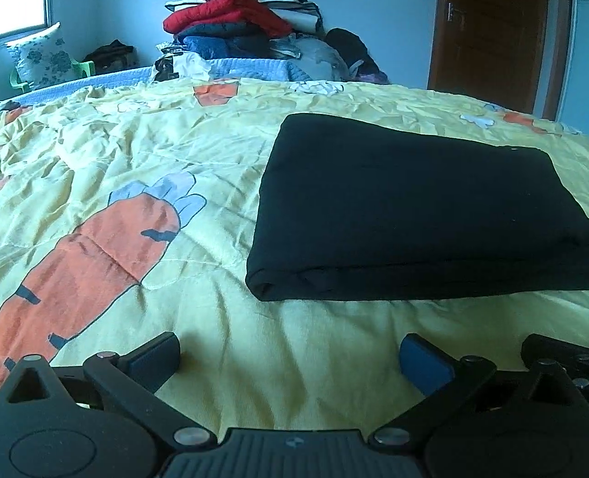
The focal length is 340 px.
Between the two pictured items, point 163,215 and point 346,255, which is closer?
point 346,255

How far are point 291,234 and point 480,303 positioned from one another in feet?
0.37

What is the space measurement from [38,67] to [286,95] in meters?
1.92

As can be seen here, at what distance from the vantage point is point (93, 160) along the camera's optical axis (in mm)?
317

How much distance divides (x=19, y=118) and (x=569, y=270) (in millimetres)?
862

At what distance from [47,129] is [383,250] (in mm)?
568

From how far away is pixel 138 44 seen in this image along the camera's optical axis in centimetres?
215.7

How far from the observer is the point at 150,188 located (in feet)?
0.87

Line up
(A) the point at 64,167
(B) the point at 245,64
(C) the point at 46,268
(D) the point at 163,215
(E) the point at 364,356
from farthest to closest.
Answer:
1. (B) the point at 245,64
2. (A) the point at 64,167
3. (D) the point at 163,215
4. (C) the point at 46,268
5. (E) the point at 364,356

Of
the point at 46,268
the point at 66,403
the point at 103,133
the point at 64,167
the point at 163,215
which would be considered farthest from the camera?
the point at 103,133

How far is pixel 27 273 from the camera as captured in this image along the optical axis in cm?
17.9

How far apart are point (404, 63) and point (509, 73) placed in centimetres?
80.5

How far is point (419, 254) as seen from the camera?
0.16m

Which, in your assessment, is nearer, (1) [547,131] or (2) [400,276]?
(2) [400,276]

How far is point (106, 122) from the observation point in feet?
1.36

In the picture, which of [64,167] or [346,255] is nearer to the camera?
[346,255]

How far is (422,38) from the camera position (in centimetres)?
196.2

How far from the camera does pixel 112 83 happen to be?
34.73 inches

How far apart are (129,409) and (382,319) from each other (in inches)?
4.96

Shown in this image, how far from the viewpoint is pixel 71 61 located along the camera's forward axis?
164.9cm

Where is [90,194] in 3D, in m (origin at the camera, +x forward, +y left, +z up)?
(0.262, 0.178, 0.041)

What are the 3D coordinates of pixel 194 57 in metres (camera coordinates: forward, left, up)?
(0.816, 0.270, 0.501)

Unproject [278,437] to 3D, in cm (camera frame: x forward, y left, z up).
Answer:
(6.0, 0.3, -3.9)
